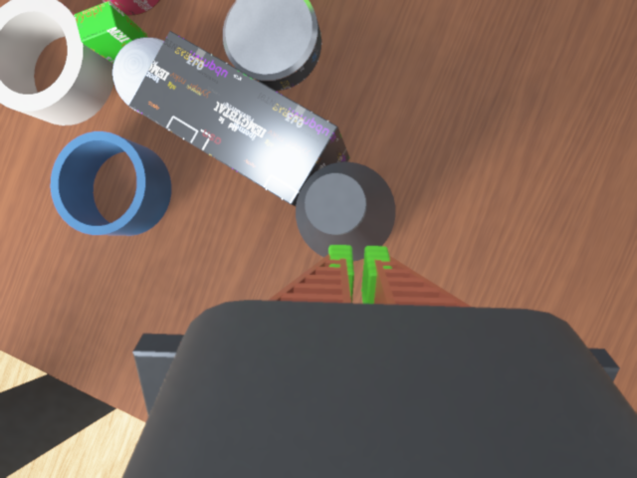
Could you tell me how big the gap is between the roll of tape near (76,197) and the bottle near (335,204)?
15 centimetres
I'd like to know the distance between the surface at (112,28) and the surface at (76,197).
16 centimetres
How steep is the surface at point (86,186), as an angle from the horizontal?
90 degrees
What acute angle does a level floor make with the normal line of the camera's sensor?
82 degrees
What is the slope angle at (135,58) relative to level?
9 degrees
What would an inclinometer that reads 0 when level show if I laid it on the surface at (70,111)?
90 degrees
